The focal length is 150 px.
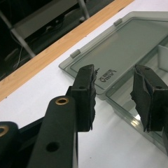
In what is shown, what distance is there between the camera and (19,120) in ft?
0.818

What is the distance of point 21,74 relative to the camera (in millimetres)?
370

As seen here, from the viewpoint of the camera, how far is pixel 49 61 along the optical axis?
36.4 centimetres

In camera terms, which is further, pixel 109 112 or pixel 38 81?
pixel 38 81

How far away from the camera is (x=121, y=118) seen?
18.6cm

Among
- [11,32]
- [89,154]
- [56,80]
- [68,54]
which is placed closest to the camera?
[89,154]

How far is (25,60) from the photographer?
5.626ft

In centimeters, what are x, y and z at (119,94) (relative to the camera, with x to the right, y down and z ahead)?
(4.6, 1.3, 19.0)

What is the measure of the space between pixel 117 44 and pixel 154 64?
10.0cm

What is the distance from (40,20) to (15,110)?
59.04 inches

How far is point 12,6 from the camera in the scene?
5.086 feet

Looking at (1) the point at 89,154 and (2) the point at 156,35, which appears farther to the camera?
(2) the point at 156,35

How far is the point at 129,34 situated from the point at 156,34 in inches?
2.07

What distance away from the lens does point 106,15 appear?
1.363 feet

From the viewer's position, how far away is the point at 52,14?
1624 mm

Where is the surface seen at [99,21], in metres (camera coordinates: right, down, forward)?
(0.042, -0.170, 0.411)

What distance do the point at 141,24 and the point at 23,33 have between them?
4.713 ft
